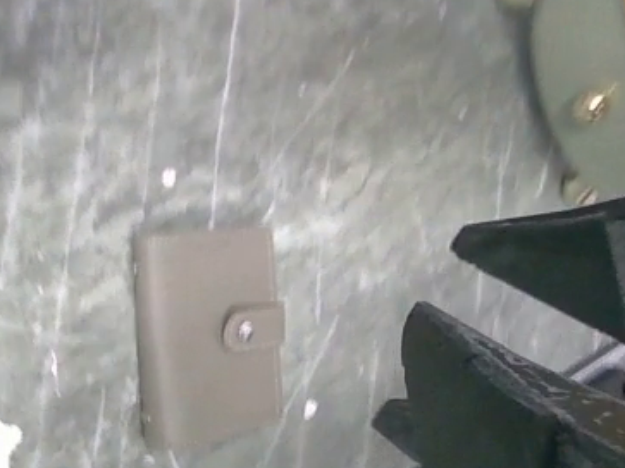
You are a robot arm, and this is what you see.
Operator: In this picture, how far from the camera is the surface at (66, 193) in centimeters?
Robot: around 33.4 cm
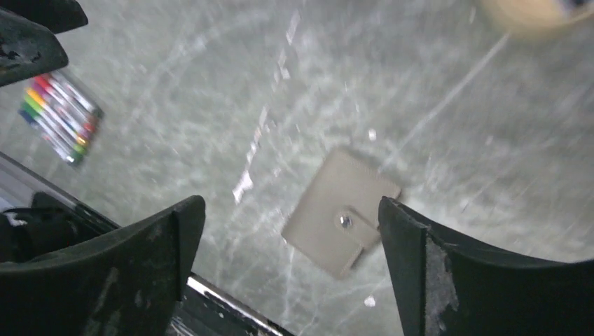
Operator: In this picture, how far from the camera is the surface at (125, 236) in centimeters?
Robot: around 9.5 cm
